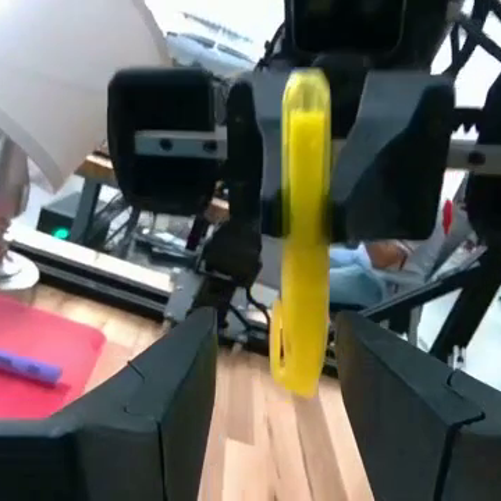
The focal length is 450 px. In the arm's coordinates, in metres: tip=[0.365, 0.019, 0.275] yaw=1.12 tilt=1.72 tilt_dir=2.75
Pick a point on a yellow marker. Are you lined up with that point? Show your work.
Yellow marker: at (302, 221)
Spot straight below the gripper: (285, 333)
Gap right in the picture ~ -0.005 m (measured parallel to the ground, though from here the point appears right of the landing spot)
Gap up in the picture ~ 0.000 m
Picture right, in the arm's axes = (cos(yaw), sin(yaw)) = (cos(1.12), sin(1.12)) = (0.436, 0.900)
Picture up, in the arm's axes = (-sin(yaw), cos(yaw)) = (-0.900, 0.436)
Move = gap right * picture right + gap up * picture up = -0.005 * (0.436, 0.900) + 0.000 * (-0.900, 0.436) = (-0.002, -0.005) m
Target = tip + move = (0.365, 0.019) + (-0.002, -0.005) = (0.363, 0.014) m
Distance to move = sqrt((-0.002)**2 + (-0.005)**2) = 0.005 m
Lined up (within 0.02 m)? 0.005 < 0.02, so yes
